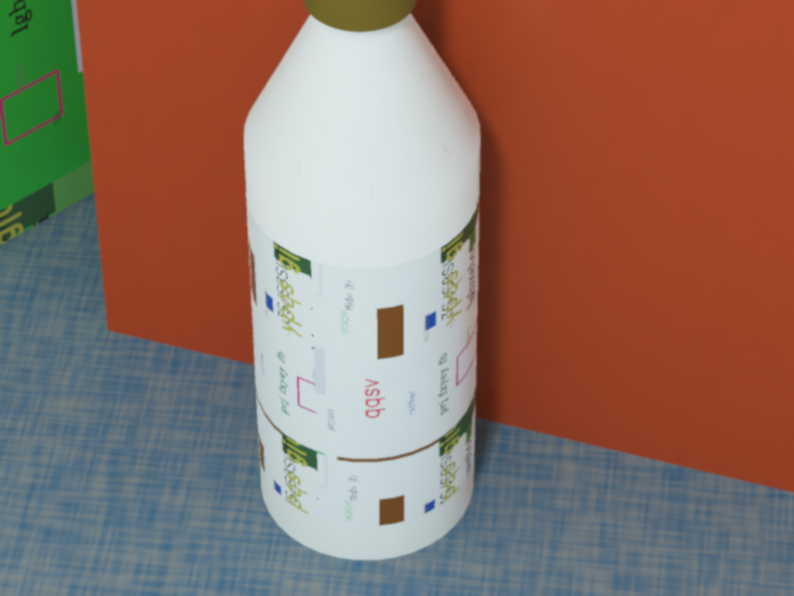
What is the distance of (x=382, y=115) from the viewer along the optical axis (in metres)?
0.83

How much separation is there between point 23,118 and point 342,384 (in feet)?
0.59

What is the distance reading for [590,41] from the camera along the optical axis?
0.86 meters

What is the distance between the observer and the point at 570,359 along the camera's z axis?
942 millimetres

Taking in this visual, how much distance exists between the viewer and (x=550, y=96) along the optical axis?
2.868ft

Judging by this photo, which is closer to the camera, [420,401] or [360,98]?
[360,98]

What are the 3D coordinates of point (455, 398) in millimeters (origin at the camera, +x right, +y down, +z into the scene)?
(17, 29, 902)

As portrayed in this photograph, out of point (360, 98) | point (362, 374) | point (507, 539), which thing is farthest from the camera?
point (507, 539)

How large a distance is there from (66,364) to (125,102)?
102 mm

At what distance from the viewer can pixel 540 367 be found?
949 millimetres

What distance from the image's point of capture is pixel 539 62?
2.844 ft

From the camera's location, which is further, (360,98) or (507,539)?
(507,539)

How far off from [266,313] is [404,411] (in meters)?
0.05

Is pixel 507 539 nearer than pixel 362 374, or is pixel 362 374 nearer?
pixel 362 374

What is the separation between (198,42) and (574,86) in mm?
111

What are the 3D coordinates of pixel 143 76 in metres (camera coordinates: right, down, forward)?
(-0.074, -0.064, 0.919)

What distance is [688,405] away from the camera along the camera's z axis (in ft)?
3.08

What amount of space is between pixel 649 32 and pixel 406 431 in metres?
0.14

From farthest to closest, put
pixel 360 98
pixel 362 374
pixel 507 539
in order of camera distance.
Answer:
pixel 507 539 → pixel 362 374 → pixel 360 98

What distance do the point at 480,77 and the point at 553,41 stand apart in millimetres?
27

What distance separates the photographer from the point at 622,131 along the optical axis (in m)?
0.87

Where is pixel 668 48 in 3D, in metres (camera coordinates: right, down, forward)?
(0.073, -0.067, 0.849)

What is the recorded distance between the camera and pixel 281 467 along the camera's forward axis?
921 millimetres
